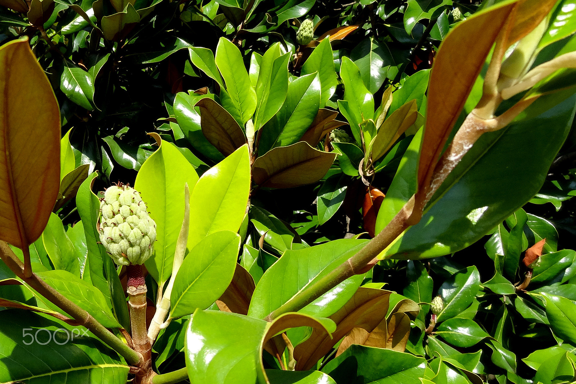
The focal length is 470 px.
<question>What's the end-to-end length of the light green new leaf seen at (x=165, y=202)? Give it in centimetres.</question>
<answer>14 centimeters.</answer>
<question>closer to camera: the magnolia leaf seen at (x=291, y=166) or the reddish brown leaf seen at (x=345, y=323)?</question>
<answer>The reddish brown leaf.</answer>
<question>From this photo, how wide is the magnolia leaf seen at (x=291, y=166)? Give it in centimetres.</question>
<answer>6 centimeters.</answer>
<question>how wide the green seed cone seen at (x=126, y=226) is? Give it in centimetres.</question>
<answer>5 centimeters.</answer>
